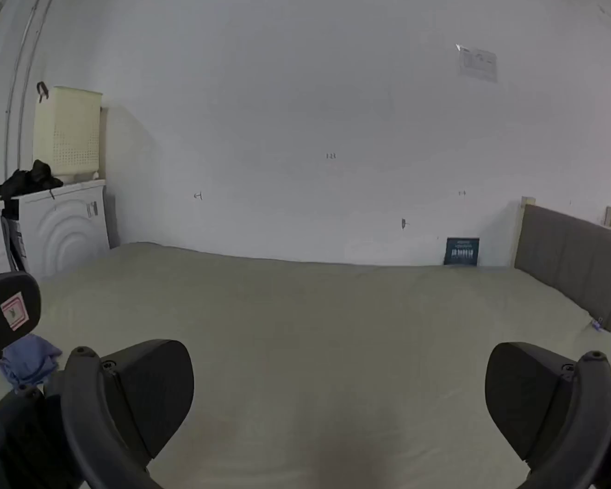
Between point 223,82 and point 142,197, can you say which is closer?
point 223,82

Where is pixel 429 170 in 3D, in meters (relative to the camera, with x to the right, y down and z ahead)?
(0.535, -0.319, 1.023)

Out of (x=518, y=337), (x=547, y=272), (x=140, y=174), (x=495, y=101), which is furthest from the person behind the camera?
(x=140, y=174)

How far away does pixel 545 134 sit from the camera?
0.854 metres

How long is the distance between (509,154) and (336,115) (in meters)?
0.849

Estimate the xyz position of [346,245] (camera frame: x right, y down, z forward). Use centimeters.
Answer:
(18.1, 0.6, 117.2)

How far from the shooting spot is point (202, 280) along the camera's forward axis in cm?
94.0

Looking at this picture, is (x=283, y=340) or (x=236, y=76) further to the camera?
(x=236, y=76)

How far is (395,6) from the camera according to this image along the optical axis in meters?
0.814

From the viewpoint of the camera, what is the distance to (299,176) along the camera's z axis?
111.7 cm

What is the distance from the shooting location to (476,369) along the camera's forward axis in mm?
469

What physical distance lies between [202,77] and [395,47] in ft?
3.019

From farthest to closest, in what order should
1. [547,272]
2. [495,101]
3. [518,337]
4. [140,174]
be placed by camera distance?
[140,174], [495,101], [547,272], [518,337]

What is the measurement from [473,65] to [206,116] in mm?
1288

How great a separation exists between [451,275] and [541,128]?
0.911 meters

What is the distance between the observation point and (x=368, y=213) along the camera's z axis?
1.118 meters

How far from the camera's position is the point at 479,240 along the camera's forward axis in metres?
1.072

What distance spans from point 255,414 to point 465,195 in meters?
1.148

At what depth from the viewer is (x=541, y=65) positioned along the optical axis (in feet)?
2.433

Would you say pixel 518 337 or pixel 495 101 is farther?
pixel 495 101

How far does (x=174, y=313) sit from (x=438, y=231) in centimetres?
109.3

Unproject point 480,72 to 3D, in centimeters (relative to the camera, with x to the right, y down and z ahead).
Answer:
(78.9, -78.6, 84.1)

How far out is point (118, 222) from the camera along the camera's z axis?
4.429 ft
